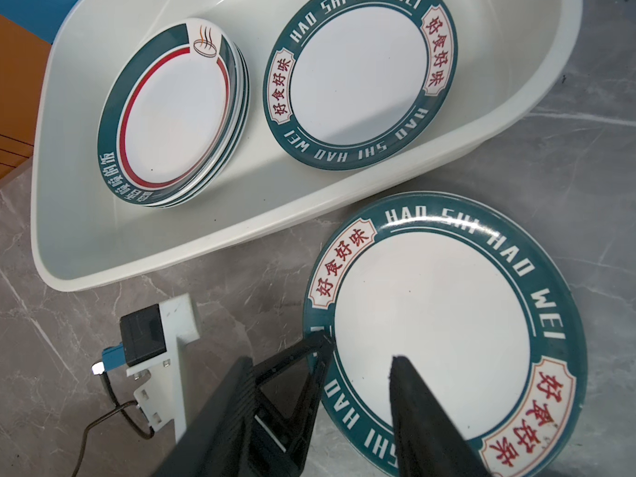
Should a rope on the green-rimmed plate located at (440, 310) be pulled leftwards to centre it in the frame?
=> yes
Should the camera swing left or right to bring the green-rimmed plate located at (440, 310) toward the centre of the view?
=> right
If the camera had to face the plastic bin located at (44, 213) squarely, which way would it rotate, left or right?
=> left
